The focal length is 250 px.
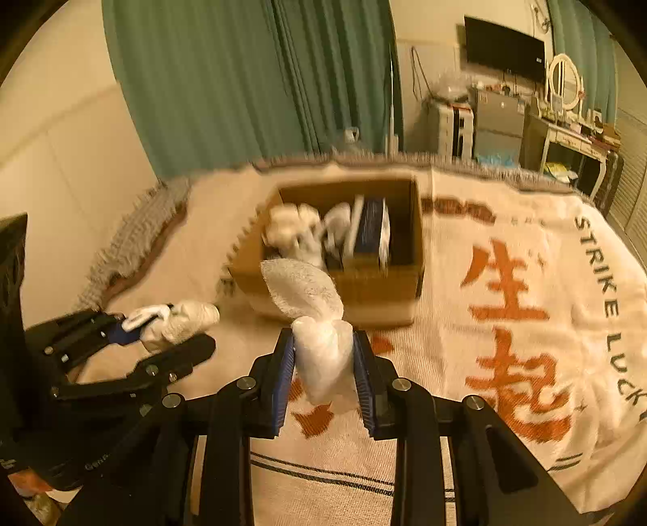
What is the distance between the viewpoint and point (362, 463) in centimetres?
19.3

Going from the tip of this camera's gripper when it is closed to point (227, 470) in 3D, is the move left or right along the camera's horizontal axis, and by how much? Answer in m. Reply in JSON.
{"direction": "left", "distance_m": 0.024}

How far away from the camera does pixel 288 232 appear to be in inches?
12.50

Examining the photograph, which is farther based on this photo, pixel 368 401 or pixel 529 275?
pixel 529 275

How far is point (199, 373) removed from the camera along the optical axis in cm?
30.7

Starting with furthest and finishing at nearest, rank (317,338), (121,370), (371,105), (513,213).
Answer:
1. (371,105)
2. (513,213)
3. (121,370)
4. (317,338)

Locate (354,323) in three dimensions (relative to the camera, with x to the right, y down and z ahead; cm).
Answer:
(3.8, 6.3, 29.5)

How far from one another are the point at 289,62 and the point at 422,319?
2.187 m

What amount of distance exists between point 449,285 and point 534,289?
156 millimetres

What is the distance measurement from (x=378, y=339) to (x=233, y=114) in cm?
143.1

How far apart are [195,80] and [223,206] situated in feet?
3.044

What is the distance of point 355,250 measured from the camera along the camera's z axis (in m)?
0.280

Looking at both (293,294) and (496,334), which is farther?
(496,334)

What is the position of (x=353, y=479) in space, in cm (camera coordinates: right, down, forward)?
(3.0, 20.6, 18.2)

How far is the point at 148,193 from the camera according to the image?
66.4cm

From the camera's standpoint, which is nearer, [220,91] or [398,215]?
[398,215]

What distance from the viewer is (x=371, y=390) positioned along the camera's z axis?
7.8 cm

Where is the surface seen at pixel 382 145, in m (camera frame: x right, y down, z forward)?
(0.532, -1.125, 1.980)

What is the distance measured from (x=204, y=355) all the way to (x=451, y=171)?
59.4cm

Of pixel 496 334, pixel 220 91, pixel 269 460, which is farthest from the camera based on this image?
pixel 220 91

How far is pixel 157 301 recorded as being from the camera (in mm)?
365

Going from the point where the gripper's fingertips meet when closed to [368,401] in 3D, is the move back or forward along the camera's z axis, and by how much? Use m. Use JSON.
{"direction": "back", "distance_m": 0.054}

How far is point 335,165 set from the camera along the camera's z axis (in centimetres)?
55.8

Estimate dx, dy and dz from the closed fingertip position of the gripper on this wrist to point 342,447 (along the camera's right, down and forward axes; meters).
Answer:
(0.020, 0.145, 0.081)

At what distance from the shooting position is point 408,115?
5.516ft

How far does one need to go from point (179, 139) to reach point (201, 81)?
0.356 m

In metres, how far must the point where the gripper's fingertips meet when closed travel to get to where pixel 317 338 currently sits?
0.020
